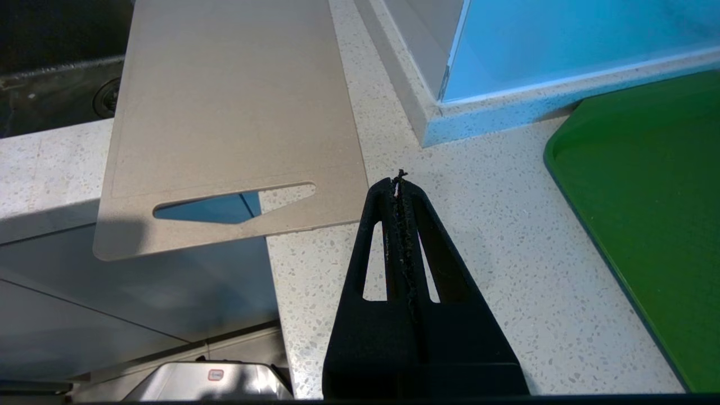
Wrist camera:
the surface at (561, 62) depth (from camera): 34.4 cm
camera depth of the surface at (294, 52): 43.8 cm
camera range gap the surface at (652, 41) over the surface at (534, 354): 7.4 cm
